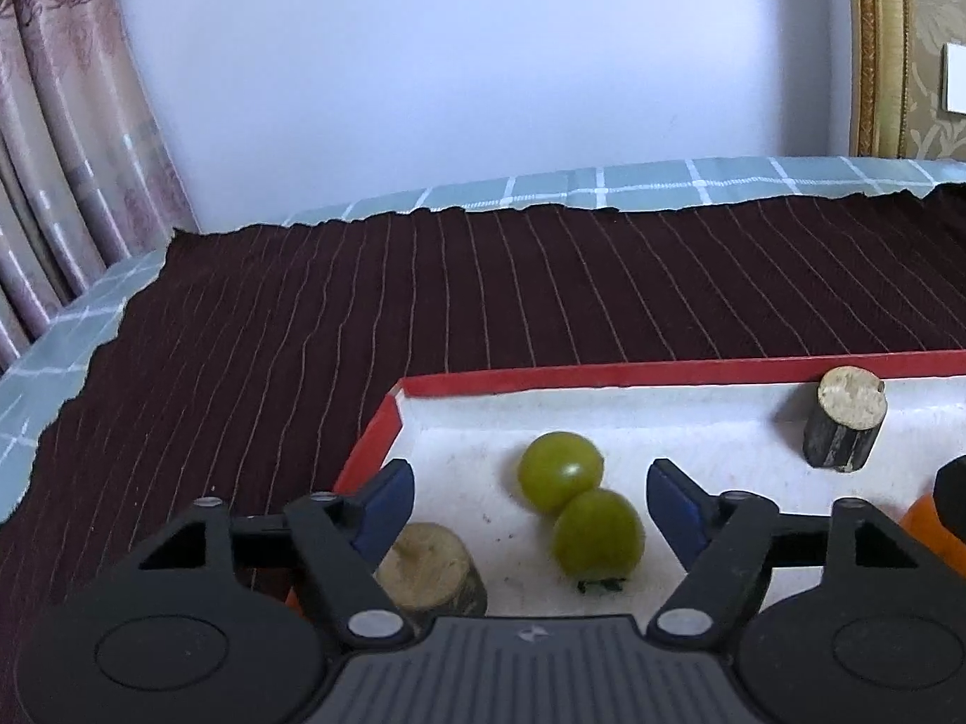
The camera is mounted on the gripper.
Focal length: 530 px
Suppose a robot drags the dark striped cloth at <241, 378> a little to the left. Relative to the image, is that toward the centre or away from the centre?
away from the centre

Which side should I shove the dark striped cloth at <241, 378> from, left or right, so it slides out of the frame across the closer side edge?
right

